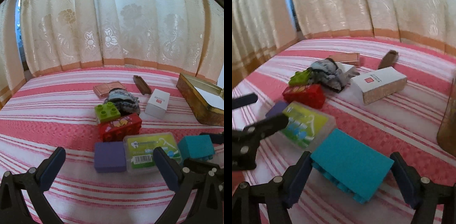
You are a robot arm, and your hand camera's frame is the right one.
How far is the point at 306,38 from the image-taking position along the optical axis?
0.579 meters

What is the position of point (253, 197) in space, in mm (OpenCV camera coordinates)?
(-56, 51, 51)

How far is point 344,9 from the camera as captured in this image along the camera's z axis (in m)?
0.367

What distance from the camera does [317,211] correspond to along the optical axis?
0.098 m

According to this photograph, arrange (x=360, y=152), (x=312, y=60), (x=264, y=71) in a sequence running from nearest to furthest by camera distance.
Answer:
(x=360, y=152) < (x=312, y=60) < (x=264, y=71)

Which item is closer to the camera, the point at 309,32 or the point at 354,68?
the point at 354,68

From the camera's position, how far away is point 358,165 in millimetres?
88

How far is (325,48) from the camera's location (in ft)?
1.301

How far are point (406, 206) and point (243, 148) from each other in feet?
0.491

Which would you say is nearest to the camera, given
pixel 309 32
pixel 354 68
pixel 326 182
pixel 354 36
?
pixel 326 182

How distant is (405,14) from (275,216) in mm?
488

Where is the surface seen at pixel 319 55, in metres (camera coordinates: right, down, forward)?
(-0.073, -0.167, 0.355)

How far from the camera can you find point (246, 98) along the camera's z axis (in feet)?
0.555

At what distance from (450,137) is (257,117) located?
1.001 feet

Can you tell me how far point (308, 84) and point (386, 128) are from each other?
13.6 cm

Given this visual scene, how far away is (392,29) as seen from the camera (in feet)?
1.092

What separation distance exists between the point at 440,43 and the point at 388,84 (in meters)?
0.301

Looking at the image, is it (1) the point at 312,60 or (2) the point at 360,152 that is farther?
(1) the point at 312,60

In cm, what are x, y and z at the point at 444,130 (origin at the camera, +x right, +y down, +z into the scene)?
(10.8, 1.9, 10.7)

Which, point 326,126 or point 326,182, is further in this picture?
point 326,126

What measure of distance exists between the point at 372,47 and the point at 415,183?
36.1 cm

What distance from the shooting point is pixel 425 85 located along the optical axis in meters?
0.194

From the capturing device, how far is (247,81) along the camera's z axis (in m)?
0.382
